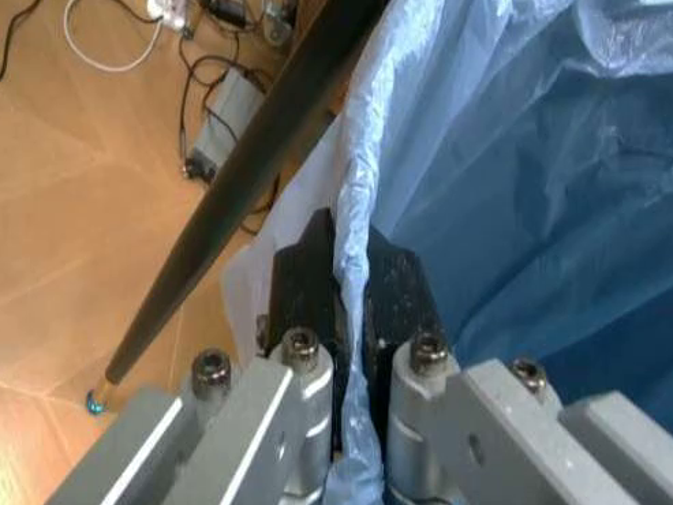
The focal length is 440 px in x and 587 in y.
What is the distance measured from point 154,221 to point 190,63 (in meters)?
0.38

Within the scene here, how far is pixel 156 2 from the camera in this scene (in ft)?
3.58

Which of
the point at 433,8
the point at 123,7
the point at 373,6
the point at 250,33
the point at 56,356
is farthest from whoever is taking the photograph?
the point at 250,33

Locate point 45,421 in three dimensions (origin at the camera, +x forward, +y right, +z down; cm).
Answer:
(68.1, -46.9, 20.4)

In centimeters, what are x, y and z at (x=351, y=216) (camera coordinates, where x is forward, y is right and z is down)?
(11.4, 0.4, -0.7)

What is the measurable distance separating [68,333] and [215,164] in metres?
0.41

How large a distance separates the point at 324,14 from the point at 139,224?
2.225 feet

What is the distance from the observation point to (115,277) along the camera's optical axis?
824mm

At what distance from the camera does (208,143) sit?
1.01m

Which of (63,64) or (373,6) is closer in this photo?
(373,6)

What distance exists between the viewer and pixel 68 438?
693mm

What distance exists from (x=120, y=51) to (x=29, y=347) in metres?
0.57

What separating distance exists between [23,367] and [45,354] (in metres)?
0.04

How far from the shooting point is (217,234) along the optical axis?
0.48m

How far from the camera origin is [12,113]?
31.80 inches

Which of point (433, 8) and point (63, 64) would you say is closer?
point (433, 8)

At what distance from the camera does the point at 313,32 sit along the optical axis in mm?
359

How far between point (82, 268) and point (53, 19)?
461 millimetres

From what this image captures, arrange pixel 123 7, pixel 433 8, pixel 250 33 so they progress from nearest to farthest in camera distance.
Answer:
1. pixel 433 8
2. pixel 123 7
3. pixel 250 33

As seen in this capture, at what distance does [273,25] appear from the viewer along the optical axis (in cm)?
129.0

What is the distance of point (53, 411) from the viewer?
693 mm

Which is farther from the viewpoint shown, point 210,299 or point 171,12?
point 171,12

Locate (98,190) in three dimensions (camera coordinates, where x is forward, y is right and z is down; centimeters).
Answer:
(86.0, -48.1, -9.5)
